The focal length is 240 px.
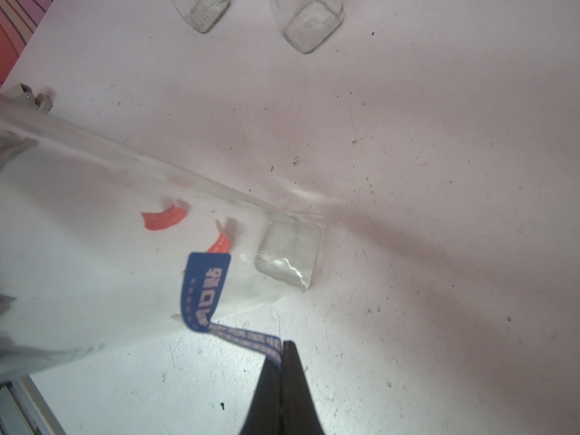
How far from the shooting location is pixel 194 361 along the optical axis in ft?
0.69

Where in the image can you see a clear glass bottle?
(98, 233)

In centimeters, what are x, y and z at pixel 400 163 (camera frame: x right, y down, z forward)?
(8.9, -4.1, 20.1)

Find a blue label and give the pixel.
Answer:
[208,289]

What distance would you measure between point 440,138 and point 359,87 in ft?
0.27

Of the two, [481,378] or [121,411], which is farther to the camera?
[121,411]

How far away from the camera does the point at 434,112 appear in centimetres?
20.3

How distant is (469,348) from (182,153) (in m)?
0.30

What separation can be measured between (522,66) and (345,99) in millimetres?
133

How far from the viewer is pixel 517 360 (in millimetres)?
155

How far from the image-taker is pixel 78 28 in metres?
0.39

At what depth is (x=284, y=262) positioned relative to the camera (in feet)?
0.68

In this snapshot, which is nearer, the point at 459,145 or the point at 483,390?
the point at 483,390

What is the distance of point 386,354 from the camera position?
174 millimetres

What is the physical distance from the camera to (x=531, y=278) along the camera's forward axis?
6.38 inches

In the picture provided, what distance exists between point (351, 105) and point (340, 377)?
210 mm

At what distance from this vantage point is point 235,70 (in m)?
0.27

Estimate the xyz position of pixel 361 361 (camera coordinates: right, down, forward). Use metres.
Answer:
(0.051, 0.097, 0.177)

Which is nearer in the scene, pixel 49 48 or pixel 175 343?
pixel 175 343
